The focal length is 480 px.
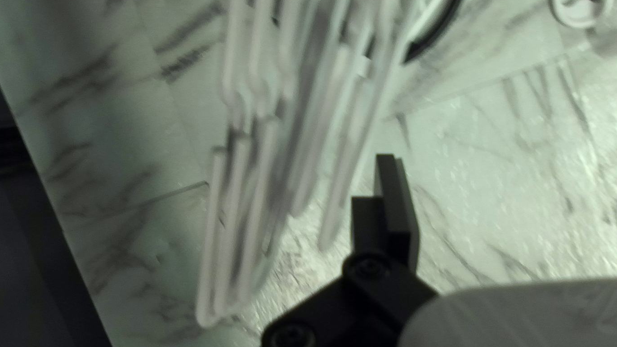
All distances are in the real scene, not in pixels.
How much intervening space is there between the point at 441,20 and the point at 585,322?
331 millimetres

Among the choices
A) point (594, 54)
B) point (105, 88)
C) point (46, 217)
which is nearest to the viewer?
point (594, 54)

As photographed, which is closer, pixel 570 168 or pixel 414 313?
pixel 414 313

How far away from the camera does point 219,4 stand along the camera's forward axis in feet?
1.347

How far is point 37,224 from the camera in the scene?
599mm

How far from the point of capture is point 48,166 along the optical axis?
47.4 centimetres

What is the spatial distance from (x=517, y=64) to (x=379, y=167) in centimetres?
27.4

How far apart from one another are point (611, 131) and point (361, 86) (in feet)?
0.617

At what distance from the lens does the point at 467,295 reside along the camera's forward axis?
8.0cm

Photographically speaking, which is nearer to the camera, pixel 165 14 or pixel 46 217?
pixel 165 14

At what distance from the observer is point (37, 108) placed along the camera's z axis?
1.529 ft

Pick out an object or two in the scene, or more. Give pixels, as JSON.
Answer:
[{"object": "black hanger rack", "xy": [453, 10]}]

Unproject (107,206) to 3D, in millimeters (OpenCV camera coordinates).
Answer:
(-185, 30, 466)

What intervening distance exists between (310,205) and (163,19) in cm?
19.9

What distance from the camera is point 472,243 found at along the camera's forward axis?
15.47 inches

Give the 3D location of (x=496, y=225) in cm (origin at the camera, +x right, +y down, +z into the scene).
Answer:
(15.0, 4.1, 38.6)

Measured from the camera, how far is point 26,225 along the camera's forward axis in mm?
585

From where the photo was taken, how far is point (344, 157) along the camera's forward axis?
404mm
